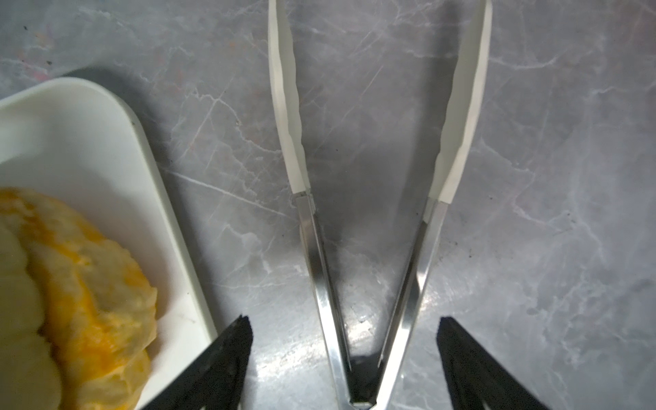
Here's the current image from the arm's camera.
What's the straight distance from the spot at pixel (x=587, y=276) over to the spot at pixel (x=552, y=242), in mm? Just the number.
28

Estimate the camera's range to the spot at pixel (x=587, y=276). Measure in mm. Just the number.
136

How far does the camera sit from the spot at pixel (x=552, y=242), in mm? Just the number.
135

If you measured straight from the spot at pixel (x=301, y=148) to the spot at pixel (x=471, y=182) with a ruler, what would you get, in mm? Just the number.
100

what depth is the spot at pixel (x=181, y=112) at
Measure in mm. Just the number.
134

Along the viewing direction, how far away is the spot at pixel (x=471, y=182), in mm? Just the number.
134

